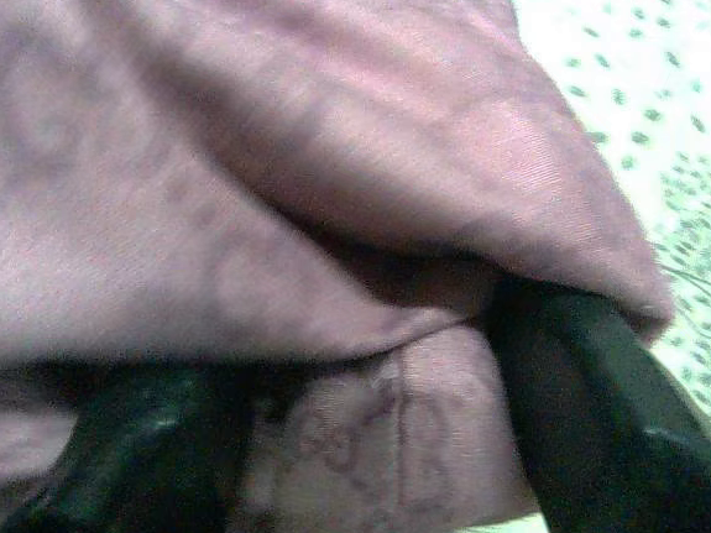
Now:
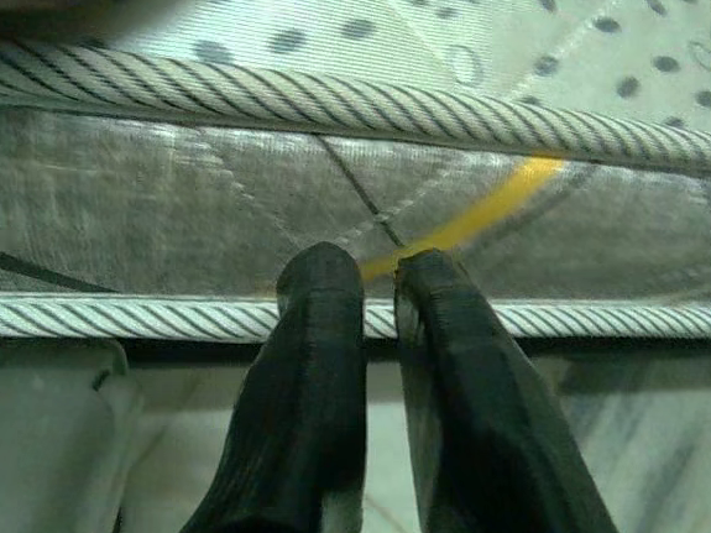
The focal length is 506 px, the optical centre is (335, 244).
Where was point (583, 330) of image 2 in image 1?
out of view
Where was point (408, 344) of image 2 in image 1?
on the gripper
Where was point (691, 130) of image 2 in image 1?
out of view
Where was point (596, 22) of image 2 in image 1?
out of view
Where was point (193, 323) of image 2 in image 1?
out of view
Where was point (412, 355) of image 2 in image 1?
on the gripper
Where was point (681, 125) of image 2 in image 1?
out of view
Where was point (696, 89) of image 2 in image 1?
out of view
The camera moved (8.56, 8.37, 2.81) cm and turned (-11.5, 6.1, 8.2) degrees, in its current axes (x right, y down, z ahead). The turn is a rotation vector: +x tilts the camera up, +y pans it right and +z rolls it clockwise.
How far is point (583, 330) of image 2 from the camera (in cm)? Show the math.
Match in image 1: out of view, so can't triangulate
Depth: about 19.4 cm
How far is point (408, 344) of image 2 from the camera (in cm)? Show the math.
Match in image 1: it moves with the camera, so can't triangulate
Depth: about 8.5 cm
